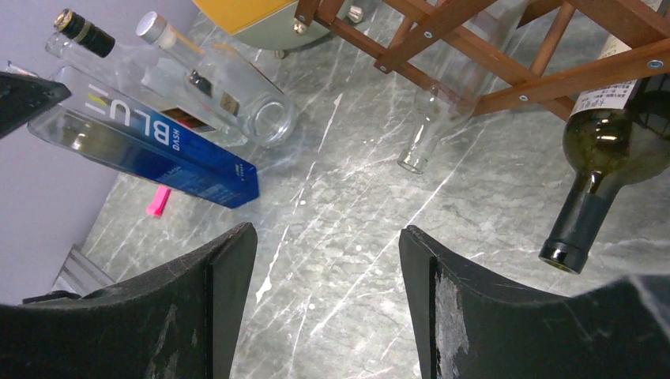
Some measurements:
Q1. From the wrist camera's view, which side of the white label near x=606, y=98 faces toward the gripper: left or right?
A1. left

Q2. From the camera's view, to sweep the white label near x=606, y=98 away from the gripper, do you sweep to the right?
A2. yes

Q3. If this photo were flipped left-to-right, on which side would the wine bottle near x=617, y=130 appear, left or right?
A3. left

